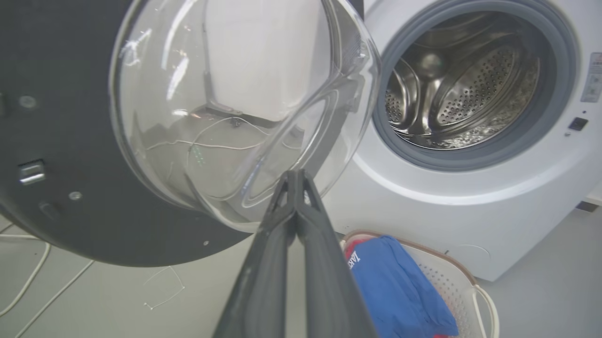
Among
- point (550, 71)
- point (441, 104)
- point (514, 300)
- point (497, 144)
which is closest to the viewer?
point (550, 71)

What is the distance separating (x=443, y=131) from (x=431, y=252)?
47.4cm

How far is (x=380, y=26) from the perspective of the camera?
1.366 ft

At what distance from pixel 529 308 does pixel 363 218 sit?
0.52m

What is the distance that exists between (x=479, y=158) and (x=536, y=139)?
0.331 ft

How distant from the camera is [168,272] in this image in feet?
1.90

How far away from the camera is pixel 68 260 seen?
568 mm

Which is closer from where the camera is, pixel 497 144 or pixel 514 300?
pixel 497 144

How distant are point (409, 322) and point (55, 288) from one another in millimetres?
793

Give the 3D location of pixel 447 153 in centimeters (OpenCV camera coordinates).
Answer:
(33.5, -2.1, 51.3)

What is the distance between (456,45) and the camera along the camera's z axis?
0.68 m

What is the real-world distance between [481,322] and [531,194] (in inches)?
10.94

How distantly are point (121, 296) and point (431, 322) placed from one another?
0.69 meters

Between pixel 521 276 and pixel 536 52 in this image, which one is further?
pixel 521 276

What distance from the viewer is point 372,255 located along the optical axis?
509mm

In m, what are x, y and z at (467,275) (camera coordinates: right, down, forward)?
(0.369, 0.246, 0.487)

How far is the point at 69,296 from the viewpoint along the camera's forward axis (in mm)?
500

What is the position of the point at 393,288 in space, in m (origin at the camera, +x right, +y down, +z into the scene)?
(0.198, 0.261, 0.471)

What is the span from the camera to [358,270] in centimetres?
49.3

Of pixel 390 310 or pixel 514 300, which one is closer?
pixel 390 310

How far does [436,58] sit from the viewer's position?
72.0 centimetres

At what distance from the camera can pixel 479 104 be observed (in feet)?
2.42

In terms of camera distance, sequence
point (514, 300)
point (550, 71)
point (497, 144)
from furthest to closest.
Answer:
point (514, 300), point (497, 144), point (550, 71)
